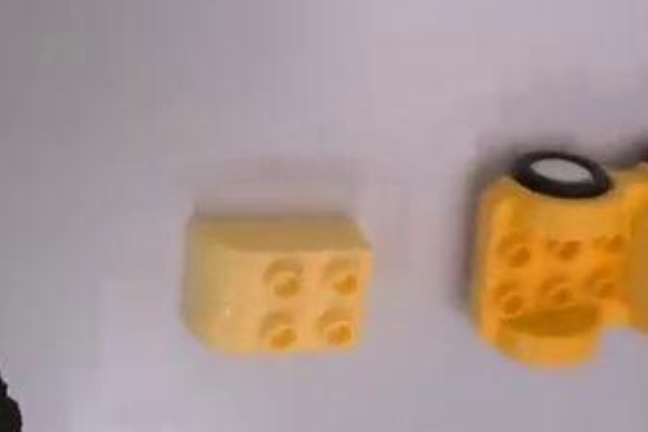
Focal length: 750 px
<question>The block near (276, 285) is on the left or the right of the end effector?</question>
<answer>Left.</answer>
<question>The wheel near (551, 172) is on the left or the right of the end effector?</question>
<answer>Right.</answer>
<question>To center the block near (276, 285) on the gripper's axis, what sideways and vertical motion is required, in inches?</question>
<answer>Left 0.9 in, down 2.0 in.</answer>
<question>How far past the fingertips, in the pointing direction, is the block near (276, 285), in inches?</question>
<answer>~3.5 in.</answer>
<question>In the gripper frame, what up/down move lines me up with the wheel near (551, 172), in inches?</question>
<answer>Down 1.3 in.</answer>
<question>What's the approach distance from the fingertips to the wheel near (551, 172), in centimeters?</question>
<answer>~11.7 cm.</answer>
